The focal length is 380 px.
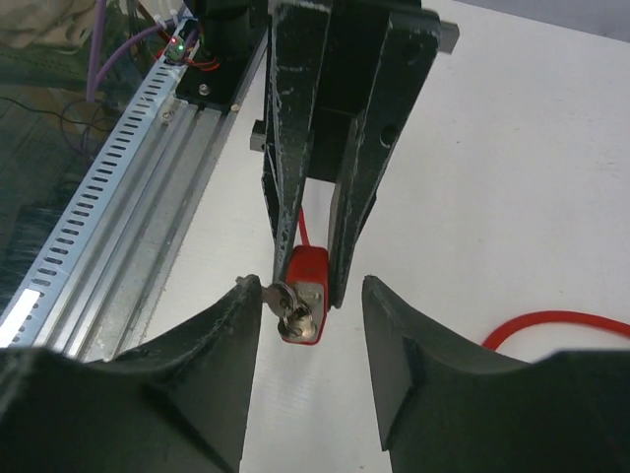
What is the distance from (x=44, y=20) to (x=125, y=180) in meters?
0.575

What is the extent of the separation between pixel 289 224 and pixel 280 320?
0.136ft

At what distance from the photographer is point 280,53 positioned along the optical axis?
14.8 centimetres

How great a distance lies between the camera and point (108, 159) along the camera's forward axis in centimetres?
42.5

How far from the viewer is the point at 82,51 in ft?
2.425

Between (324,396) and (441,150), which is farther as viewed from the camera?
(441,150)

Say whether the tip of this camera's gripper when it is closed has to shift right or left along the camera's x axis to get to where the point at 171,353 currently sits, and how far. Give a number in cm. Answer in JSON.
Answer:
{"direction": "left", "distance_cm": 2.7}

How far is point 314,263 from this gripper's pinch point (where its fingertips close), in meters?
0.017

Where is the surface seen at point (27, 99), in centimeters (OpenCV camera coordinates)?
(-61.4, -29.7, 80.4)

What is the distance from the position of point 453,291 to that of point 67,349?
14.48 inches

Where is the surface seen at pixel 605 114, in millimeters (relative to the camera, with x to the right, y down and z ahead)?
(401, -172, 526)

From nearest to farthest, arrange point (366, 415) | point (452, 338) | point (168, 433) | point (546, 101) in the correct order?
point (168, 433)
point (452, 338)
point (366, 415)
point (546, 101)

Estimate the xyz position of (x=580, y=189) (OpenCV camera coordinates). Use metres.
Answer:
(0.322, -0.060, 0.464)

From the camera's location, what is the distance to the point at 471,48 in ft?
1.830

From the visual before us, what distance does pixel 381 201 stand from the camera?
429 millimetres

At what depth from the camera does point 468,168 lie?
0.461 m

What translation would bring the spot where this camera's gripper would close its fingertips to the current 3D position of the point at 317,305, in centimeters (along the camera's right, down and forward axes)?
(0.2, 0.9, 0.6)

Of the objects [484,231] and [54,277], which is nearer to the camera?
[54,277]

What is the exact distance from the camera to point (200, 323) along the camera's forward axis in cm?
9.5

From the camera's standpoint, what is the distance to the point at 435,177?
45.0 cm

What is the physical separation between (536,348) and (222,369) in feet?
1.249

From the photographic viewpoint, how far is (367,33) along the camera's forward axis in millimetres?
154

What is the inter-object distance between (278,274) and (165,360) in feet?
0.334

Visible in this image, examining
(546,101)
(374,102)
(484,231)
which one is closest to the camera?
(374,102)

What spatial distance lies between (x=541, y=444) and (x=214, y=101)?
0.486 metres

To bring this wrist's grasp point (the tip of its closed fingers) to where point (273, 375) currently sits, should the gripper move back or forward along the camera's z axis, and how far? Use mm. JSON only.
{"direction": "forward", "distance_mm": 191}

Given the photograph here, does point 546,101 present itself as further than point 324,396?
Yes
